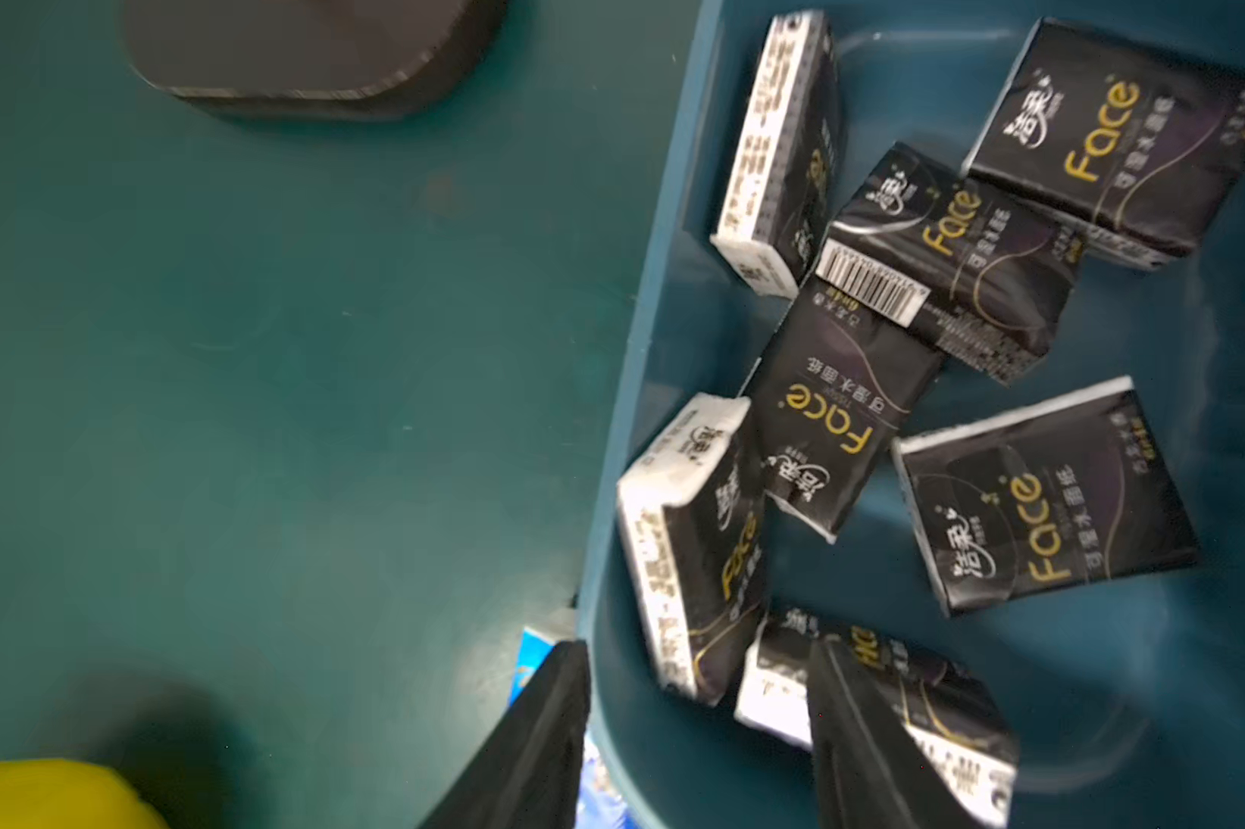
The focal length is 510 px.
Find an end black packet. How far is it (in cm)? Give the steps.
Position in the image: (844, 373)
Opposite edges: (768, 494), (879, 315)
Apparent span = √((879 − 768)² + (494 − 315)²) = 211 px
Actual span ≈ 5.9 cm
Depth = focal length × actual span / apparent span = 510 × 5.9 / 211 = 14.3 cm
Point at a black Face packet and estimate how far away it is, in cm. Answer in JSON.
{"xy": [692, 503], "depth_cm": 11.8}
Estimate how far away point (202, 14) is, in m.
0.270
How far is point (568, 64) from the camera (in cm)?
22.5
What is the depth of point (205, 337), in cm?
26.2
